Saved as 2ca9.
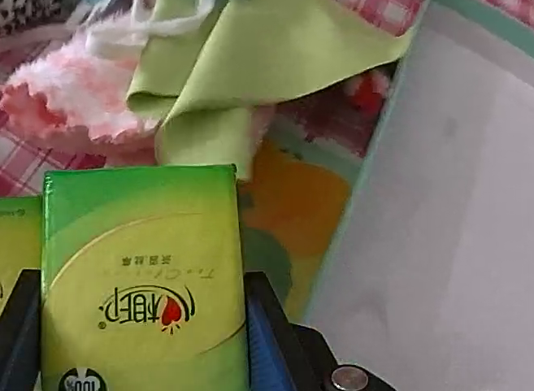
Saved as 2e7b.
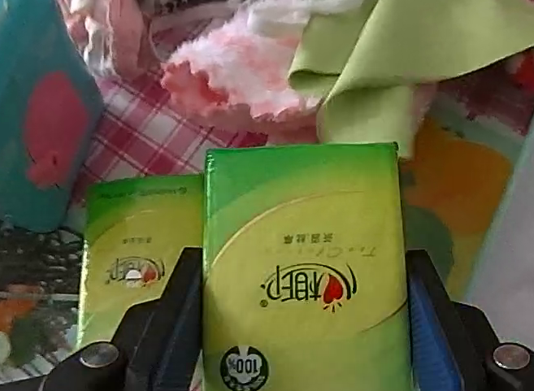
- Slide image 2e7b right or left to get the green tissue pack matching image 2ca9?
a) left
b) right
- a
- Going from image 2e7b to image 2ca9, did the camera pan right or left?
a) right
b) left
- a
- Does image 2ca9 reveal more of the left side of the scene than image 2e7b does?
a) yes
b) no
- b
